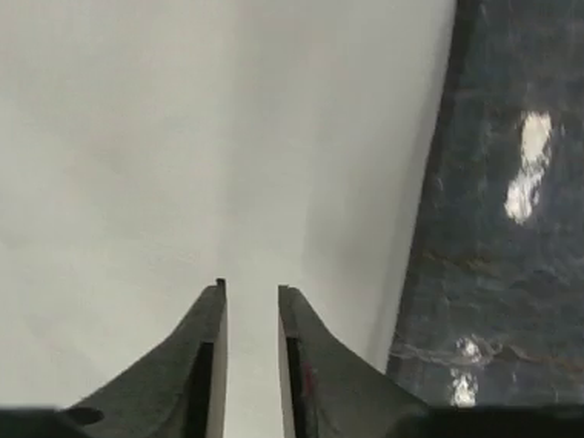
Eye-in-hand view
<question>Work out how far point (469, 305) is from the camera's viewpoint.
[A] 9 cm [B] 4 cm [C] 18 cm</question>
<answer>C</answer>
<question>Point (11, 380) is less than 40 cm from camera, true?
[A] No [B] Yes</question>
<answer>B</answer>
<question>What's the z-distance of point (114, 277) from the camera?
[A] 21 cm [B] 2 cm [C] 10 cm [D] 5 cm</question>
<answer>A</answer>
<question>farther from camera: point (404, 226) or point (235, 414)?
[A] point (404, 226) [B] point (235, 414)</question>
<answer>B</answer>
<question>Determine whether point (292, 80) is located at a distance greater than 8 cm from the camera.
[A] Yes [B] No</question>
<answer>A</answer>
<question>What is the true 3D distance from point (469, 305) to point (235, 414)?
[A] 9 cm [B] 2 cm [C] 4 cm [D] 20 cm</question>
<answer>A</answer>
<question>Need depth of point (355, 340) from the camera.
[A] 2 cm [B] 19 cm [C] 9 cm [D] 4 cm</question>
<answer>B</answer>
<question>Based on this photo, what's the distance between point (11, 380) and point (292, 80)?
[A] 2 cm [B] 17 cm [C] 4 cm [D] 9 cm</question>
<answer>B</answer>
